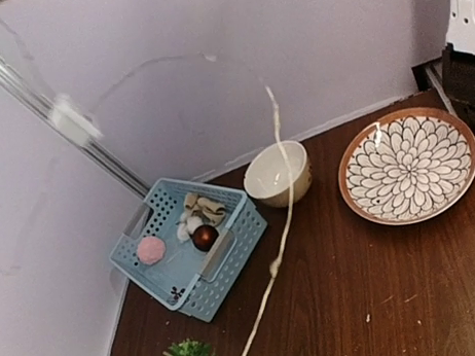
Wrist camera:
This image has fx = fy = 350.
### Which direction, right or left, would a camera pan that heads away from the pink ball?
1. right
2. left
1.

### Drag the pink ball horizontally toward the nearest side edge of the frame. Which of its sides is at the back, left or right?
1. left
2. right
2.

